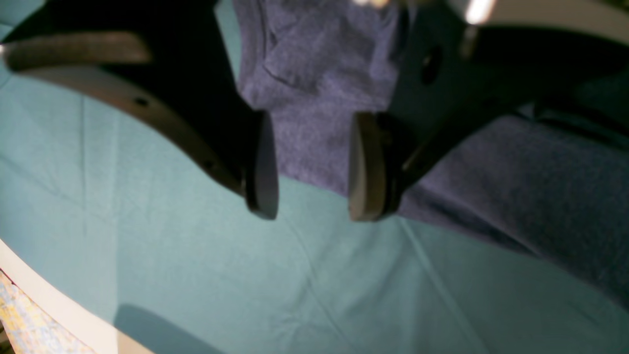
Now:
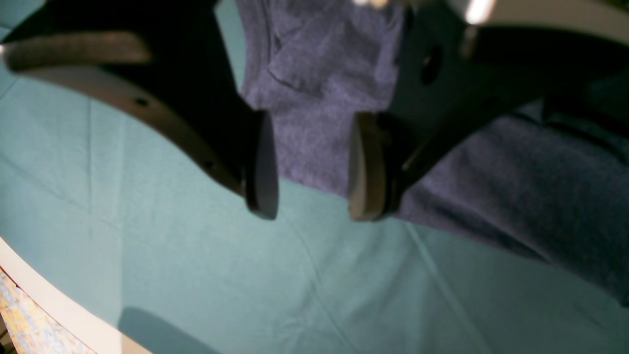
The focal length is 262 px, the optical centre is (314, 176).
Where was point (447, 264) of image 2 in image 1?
[441, 259]
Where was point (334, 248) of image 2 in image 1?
[329, 244]
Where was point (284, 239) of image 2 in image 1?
[279, 235]
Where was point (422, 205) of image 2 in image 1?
[416, 201]
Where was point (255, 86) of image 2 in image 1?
[250, 82]
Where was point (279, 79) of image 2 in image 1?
[274, 75]
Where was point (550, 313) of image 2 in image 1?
[542, 308]
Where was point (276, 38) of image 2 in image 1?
[271, 34]
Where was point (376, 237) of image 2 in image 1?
[371, 233]
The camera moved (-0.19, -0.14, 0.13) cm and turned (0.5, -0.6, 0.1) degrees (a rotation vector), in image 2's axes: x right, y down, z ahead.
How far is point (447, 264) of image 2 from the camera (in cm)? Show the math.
In image 1: (441, 259)
Lens distortion: small
Corrected for the turn = (441, 259) rotated by (-0.5, 0.6, -0.1) degrees = (445, 262)
Shift in x = 445 - 447 = -2 px, too small to triangulate
Depth ≈ 27.3 cm
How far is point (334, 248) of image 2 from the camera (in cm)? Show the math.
In image 1: (329, 244)
Lens distortion: small
Corrected for the turn = (329, 244) rotated by (-0.5, 0.6, -0.1) degrees = (332, 246)
Shift in x = 332 - 334 = -2 px, too small to triangulate
Depth ≈ 31.1 cm
